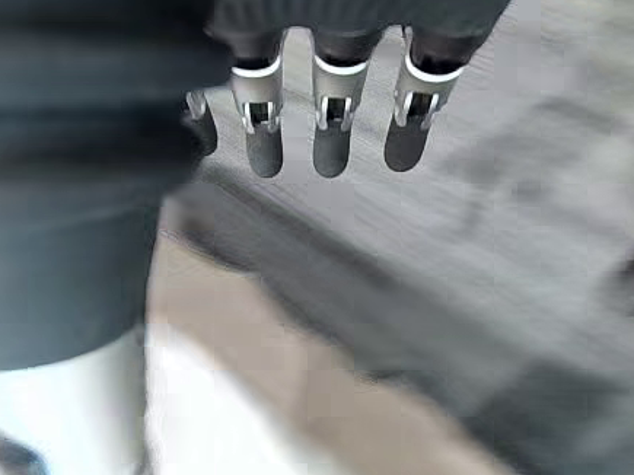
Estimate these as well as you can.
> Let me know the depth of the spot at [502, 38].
I'd say 63.1 cm.
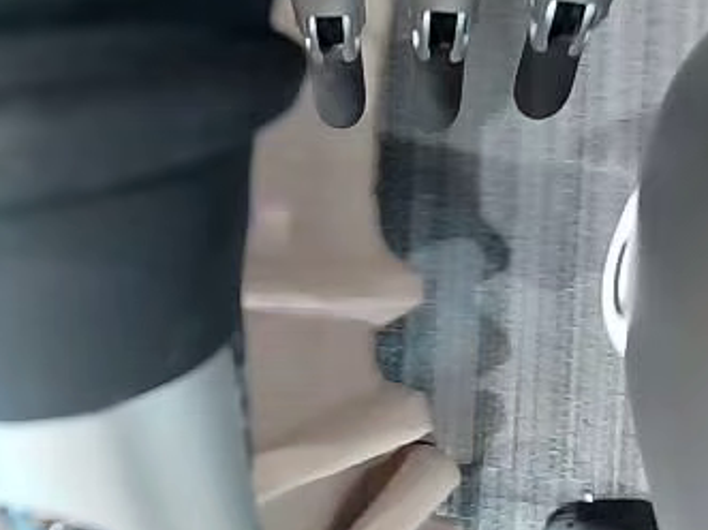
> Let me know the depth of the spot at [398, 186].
I'd say 67.0 cm.
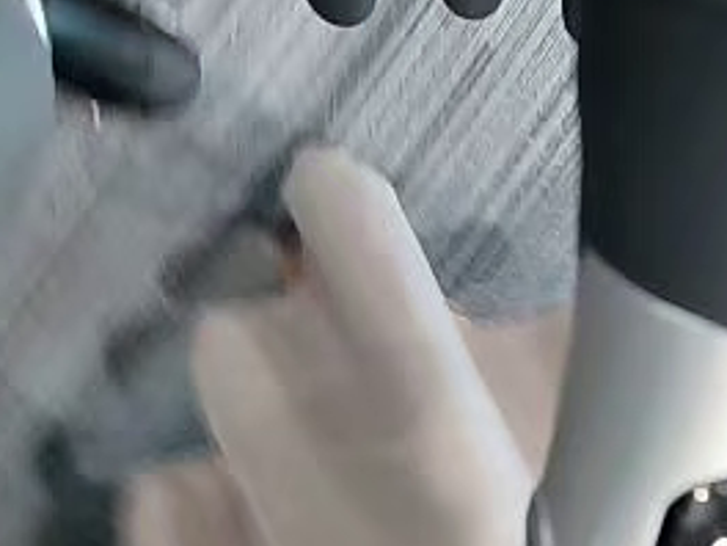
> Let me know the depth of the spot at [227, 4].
I'd say 64.0 cm.
